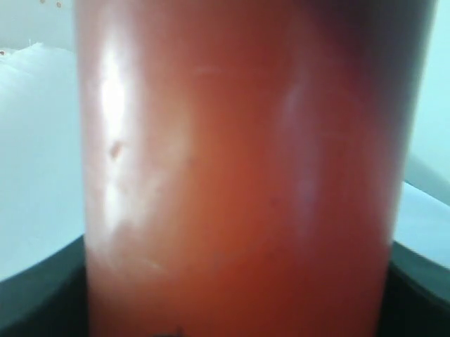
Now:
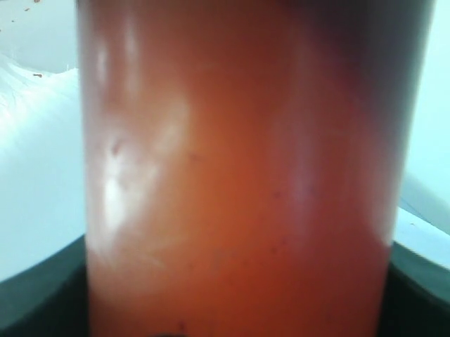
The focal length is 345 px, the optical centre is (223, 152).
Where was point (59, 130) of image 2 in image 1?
[27, 109]
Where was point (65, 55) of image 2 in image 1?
[27, 29]
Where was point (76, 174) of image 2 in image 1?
[50, 154]
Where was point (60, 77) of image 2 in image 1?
[23, 53]
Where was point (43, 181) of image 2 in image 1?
[15, 163]
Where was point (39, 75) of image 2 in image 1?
[1, 52]
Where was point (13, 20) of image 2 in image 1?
out of view
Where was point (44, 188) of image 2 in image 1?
[17, 170]
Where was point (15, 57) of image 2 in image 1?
out of view
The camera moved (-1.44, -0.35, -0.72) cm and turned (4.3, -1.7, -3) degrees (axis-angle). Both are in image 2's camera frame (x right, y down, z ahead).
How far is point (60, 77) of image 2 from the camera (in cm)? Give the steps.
Same point in image 1: (23, 53)
Lens distortion: small
With the camera's turn undone = (23, 53) rotated by (-4.3, 1.7, 3) degrees = (45, 72)
Disparity in x = 45 - 60 = -15 px
Pixels from centre = 45 - 223 = -178 px
Depth = (focal length * move right - pixels from centre * move ahead) / disparity = (345 * (-1.44) - (-178) * (-0.72)) / (-15) = (-496.8 - 128.16) / (-15) = -624.96 / (-15) = 41.7 cm
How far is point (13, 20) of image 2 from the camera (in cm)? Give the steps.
Same point in image 1: out of view, so can't triangulate
Estimated depth: about 46.4 cm
